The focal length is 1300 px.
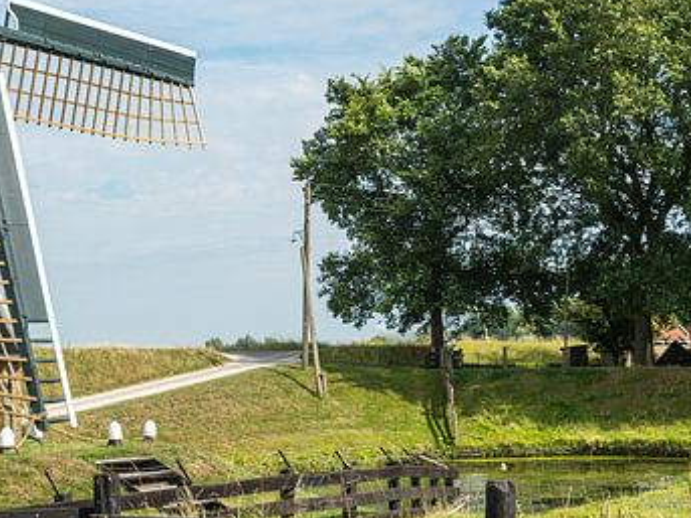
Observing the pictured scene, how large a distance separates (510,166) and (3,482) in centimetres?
2606

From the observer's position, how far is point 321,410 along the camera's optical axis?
129ft

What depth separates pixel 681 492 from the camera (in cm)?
2253

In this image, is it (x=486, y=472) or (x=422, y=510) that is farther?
(x=486, y=472)

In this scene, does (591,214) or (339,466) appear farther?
(591,214)

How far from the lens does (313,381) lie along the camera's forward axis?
41696 millimetres

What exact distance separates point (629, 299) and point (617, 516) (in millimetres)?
24225

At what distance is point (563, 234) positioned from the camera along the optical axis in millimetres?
43387

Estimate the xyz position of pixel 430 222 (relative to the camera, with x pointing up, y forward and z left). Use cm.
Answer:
(122, 4342, -278)

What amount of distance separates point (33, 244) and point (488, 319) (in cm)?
2265

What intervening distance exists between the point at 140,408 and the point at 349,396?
23.1 feet

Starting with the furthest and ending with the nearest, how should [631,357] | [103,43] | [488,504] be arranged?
[631,357], [103,43], [488,504]

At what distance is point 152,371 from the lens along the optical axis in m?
44.1

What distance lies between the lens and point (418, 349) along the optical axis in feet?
160

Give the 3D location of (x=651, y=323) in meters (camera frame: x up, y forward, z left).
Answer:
(-2.17, 45.75, -10.45)

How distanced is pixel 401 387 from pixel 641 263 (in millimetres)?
8305

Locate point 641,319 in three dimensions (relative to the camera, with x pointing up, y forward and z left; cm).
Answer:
(-187, 4224, -934)

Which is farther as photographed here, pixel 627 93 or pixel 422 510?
pixel 627 93

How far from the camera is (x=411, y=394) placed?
135ft

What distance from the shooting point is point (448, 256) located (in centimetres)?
4402

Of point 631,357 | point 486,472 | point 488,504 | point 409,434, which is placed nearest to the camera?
point 488,504

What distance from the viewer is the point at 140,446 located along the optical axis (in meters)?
24.6

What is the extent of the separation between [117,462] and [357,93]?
84.7 ft
